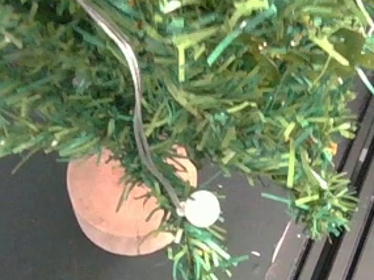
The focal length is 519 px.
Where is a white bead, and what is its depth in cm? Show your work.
Pixel: (198, 209)
Edges: (188, 222), (215, 196)
Size in the image = sqrt((215 - 188)**2 + (222 - 196)**2) = 37 px
True size ~ 1.6 cm
Distance from the camera = focal length * true size / size in the image = 519 * 1.6 / 37 = 22.4 cm
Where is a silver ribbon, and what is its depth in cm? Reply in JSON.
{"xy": [92, 10], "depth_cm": 13.9}
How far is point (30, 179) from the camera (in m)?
0.42
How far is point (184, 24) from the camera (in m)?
0.13
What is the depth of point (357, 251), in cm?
42.5
